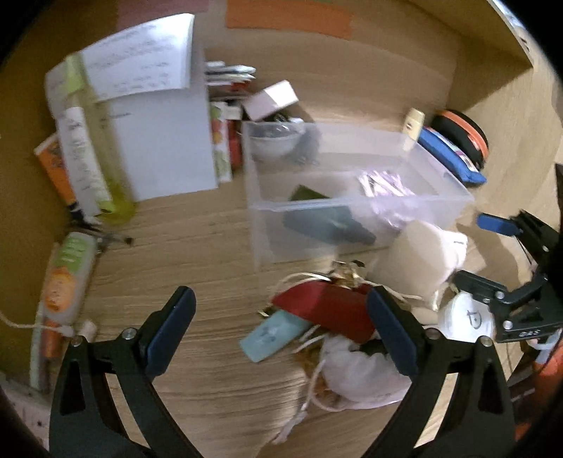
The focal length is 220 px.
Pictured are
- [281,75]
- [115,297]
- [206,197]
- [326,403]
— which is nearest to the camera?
[326,403]

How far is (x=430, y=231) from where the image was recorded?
0.14 m

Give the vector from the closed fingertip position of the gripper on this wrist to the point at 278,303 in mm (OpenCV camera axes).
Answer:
(-2, 20, 21)

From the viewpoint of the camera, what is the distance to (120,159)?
20.0cm

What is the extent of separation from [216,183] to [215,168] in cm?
1.9

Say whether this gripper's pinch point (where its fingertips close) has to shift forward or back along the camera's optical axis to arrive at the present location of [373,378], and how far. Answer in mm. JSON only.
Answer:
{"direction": "back", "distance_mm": 43}

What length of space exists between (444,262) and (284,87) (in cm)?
27.4

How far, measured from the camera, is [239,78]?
0.20m

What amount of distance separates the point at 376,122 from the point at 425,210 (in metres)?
0.30

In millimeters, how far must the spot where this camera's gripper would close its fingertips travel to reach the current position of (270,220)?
43

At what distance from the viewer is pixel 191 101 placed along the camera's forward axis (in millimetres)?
184

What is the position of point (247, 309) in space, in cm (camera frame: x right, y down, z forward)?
(-2.7, 6.6, 16.6)

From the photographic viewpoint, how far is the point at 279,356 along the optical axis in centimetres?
14.0

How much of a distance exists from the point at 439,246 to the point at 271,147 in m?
0.23

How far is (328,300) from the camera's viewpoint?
13.4 cm

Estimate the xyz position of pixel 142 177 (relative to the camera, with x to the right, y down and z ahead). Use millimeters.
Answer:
(-175, -63, 228)

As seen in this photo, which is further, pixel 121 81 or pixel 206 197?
pixel 206 197

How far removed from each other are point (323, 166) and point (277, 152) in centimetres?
7.7

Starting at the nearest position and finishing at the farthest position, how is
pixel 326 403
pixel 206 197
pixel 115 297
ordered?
pixel 326 403 → pixel 115 297 → pixel 206 197

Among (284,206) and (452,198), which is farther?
(452,198)

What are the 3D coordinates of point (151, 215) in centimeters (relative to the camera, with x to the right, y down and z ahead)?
(-15.9, -1.4, 23.2)

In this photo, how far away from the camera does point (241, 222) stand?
0.23m

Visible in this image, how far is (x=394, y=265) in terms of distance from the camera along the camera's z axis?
0.15m

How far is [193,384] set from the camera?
0.385ft

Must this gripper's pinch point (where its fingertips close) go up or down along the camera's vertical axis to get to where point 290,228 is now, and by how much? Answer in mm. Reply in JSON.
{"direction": "up", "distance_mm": 34}

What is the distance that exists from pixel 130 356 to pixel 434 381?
0.324 feet

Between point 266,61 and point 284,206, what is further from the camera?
point 266,61
